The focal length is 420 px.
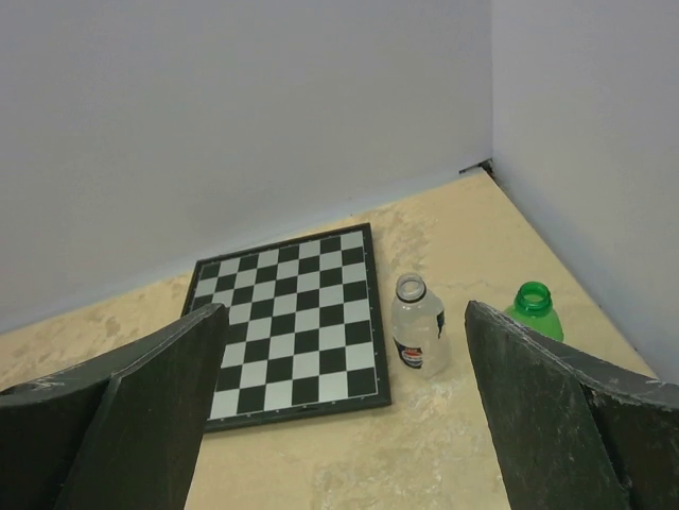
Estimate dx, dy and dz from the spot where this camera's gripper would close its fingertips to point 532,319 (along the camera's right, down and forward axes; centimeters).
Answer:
(16.3, 3.3, 21.6)

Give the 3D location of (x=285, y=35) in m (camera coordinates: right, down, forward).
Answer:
(-0.084, -0.307, 0.563)

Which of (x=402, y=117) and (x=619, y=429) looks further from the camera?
(x=402, y=117)

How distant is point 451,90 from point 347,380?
1.562 ft

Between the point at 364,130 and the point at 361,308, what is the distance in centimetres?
29.8

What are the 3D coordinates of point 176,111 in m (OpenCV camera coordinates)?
(-0.248, -0.217, 0.600)

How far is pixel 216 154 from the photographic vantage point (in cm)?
65.7

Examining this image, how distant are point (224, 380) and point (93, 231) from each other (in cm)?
37.4

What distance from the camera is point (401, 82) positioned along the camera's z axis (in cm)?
64.0

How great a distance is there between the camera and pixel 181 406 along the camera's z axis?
0.113 metres

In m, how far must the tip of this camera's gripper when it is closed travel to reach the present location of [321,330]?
0.425

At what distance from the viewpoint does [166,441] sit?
10.4 cm

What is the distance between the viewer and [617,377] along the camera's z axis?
0.257ft

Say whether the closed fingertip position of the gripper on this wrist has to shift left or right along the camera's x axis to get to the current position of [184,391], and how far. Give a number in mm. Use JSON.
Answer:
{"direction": "left", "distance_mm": 44}

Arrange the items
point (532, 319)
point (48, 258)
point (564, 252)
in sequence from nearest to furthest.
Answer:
point (532, 319) → point (564, 252) → point (48, 258)

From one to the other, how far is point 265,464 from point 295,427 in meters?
0.052

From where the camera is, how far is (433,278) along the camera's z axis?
607 millimetres

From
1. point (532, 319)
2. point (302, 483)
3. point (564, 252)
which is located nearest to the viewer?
point (532, 319)

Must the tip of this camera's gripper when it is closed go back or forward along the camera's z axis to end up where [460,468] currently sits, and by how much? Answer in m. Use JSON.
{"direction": "forward", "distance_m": 0.281}

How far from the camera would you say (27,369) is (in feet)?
2.274

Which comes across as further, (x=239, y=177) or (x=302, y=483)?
(x=239, y=177)

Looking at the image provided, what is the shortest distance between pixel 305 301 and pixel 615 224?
1.326ft

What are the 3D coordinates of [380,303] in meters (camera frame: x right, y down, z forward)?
(0.045, 0.057, 0.575)

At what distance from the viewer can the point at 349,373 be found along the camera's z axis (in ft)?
1.685

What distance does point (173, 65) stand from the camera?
0.559 meters

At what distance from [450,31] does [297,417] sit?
1.871 ft

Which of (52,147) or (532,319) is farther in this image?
(52,147)
